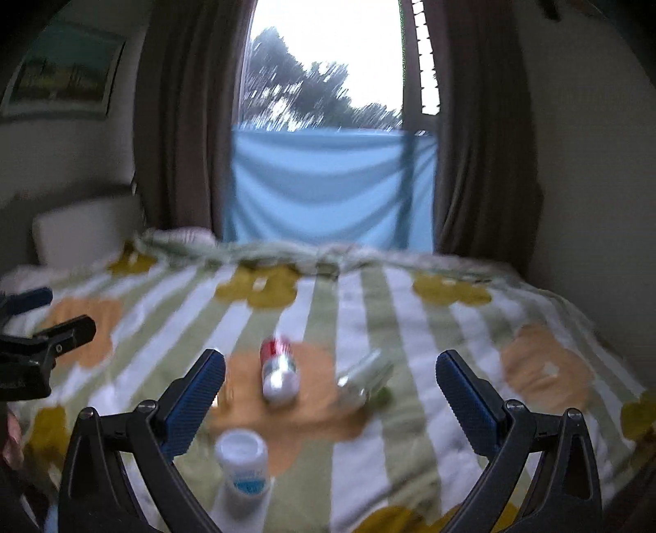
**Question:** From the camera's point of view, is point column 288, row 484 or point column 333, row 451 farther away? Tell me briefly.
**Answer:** That's point column 333, row 451.

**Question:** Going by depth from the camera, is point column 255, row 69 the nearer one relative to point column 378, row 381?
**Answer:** No.

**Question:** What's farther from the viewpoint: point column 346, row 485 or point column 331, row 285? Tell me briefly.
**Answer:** Point column 331, row 285 is the farther one.

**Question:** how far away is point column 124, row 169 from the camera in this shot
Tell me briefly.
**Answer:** About 97 cm from the camera.

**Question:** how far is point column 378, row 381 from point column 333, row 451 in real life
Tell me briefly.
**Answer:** ~13 cm

